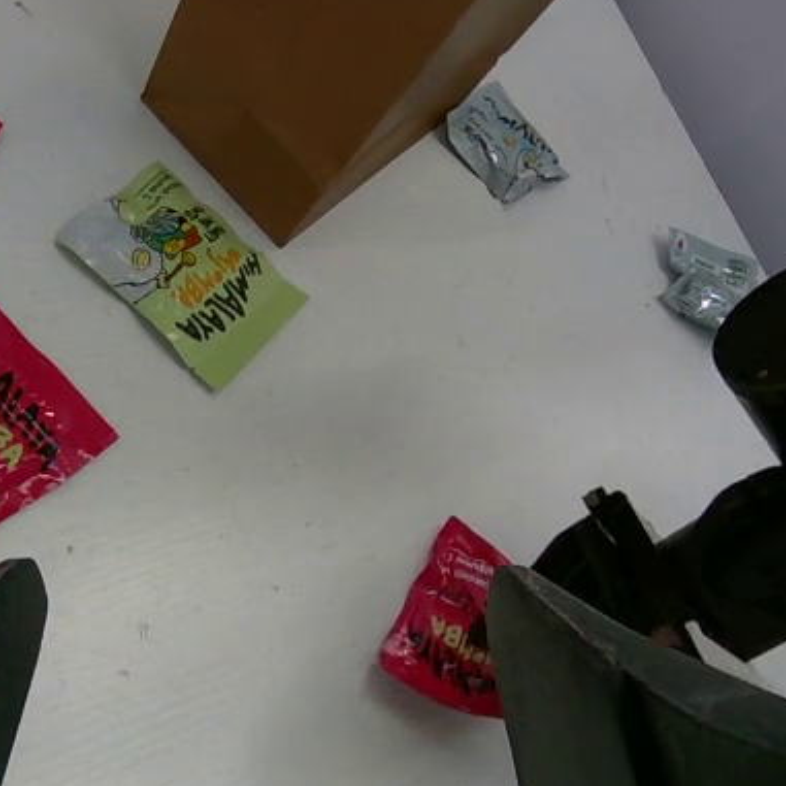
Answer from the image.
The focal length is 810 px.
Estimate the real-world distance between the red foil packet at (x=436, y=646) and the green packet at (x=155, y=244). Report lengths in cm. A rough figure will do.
approx 24 centimeters
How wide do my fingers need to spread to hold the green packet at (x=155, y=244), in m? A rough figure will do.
About 0.10 meters, judging by the image.
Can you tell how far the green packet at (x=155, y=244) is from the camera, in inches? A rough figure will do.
Approximately 15 inches.
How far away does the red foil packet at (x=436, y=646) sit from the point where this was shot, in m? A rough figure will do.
Looks like 0.39 meters.
